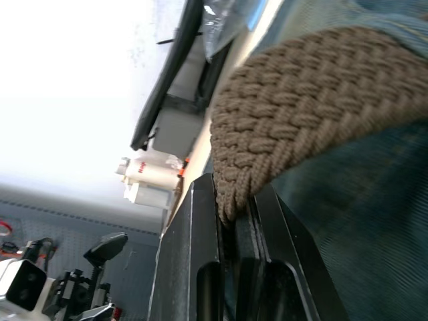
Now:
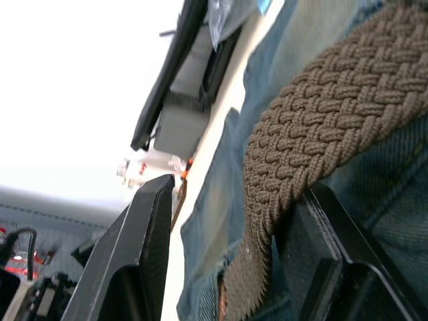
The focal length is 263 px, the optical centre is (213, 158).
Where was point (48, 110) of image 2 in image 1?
[51, 111]
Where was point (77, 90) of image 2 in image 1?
[80, 93]
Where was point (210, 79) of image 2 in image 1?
[205, 85]
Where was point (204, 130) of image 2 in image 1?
[199, 132]
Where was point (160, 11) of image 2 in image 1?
[158, 20]
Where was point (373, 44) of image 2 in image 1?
on the gripper
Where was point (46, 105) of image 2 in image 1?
[49, 107]
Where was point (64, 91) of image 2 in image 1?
[67, 93]
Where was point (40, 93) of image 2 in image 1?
[44, 95]
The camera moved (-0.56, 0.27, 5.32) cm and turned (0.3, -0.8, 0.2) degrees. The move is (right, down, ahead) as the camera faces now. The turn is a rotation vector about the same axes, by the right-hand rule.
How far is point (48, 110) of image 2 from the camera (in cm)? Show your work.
Match in image 1: (51, 111)
Lens distortion: small
Corrected for the turn = (51, 111) rotated by (-0.3, 0.8, -0.2) degrees = (56, 113)
Shift in x = 56 - 48 = 8 px, too small to triangulate
Depth ≈ 87.3 cm
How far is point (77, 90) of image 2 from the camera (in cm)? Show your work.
Match in image 1: (80, 93)
Lens distortion: small
Corrected for the turn = (80, 93) rotated by (-0.3, 0.8, -0.2) degrees = (85, 95)
Shift in x = 85 - 77 = 8 px, too small to triangulate
Depth ≈ 83.3 cm
